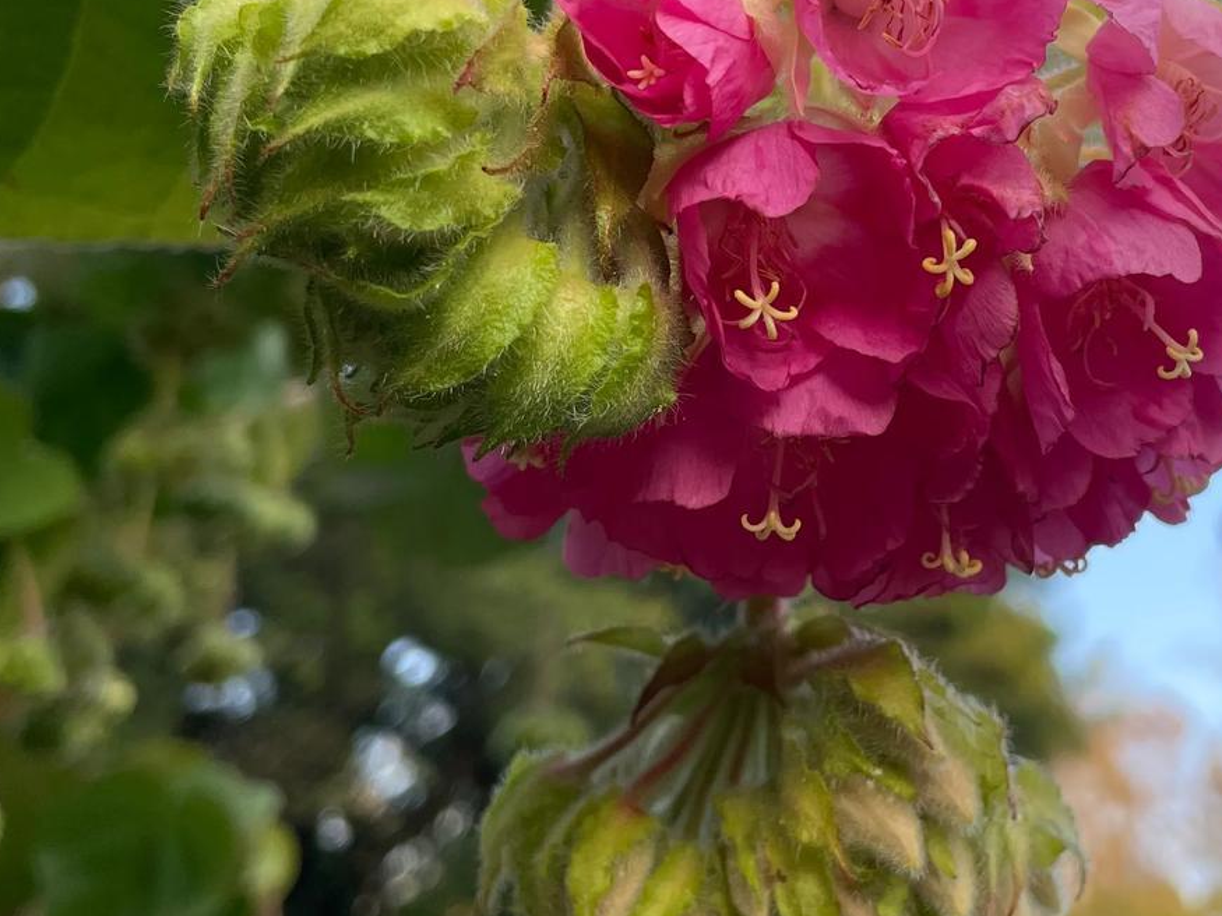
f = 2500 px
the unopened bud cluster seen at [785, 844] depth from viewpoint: 27.2 cm.
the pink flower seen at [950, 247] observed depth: 23.5 cm.
